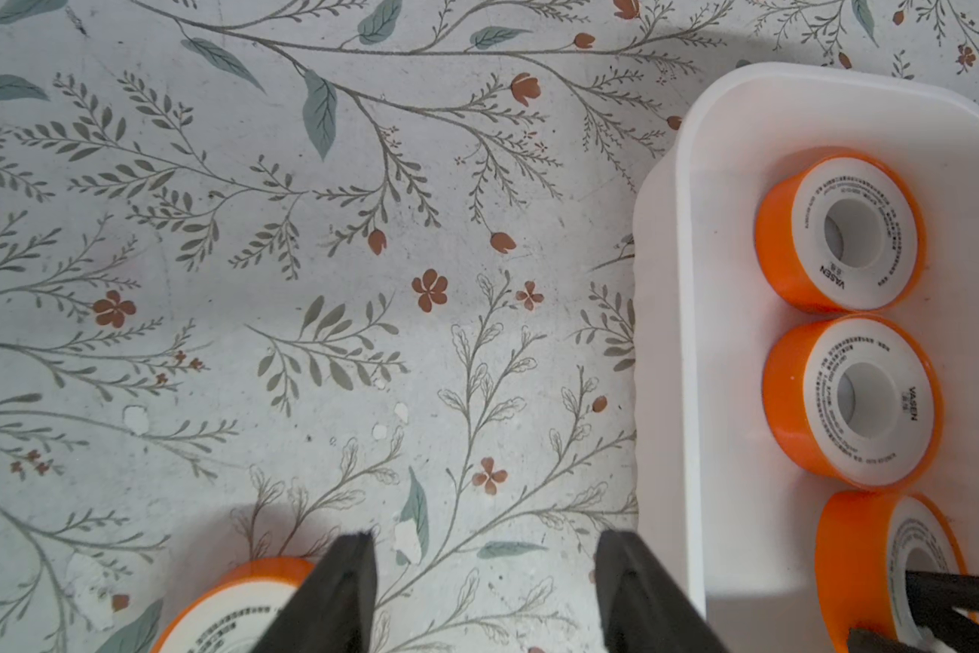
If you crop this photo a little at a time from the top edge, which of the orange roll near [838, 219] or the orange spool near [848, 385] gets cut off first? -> the orange roll
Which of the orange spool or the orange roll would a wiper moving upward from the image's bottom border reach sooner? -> the orange spool
